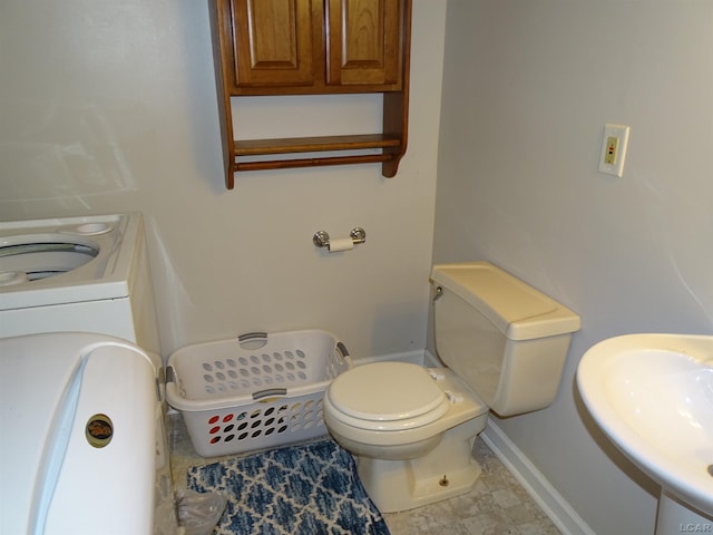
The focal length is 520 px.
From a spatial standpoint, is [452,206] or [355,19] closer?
[355,19]

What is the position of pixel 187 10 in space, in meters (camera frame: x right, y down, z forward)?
(-0.57, -0.87, 1.76)

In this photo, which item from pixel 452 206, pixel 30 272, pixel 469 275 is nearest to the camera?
pixel 30 272

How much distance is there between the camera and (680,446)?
3.15 feet

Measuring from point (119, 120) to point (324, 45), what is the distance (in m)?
0.76

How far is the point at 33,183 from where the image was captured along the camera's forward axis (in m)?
1.79

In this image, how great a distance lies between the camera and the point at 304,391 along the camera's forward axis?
1.93 m

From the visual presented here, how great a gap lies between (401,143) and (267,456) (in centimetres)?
133

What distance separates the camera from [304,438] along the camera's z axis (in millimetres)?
2094

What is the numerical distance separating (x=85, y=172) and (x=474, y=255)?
1470 millimetres

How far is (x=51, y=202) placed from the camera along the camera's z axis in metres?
1.83

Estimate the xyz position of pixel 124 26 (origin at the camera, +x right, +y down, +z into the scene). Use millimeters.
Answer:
(-771, -800, 1719)

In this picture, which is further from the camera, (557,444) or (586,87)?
(557,444)

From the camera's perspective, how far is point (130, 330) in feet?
3.94

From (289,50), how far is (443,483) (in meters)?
1.59

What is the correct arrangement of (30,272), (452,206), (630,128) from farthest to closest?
(452,206), (30,272), (630,128)

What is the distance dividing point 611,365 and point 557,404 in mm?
740

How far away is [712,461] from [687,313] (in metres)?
0.38

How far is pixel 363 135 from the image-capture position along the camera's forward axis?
2121mm

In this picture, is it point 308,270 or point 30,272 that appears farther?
point 308,270

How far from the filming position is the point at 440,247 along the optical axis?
7.59 ft

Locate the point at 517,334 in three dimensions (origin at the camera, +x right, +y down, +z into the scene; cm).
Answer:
(46, 19, 148)

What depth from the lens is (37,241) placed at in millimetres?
1570
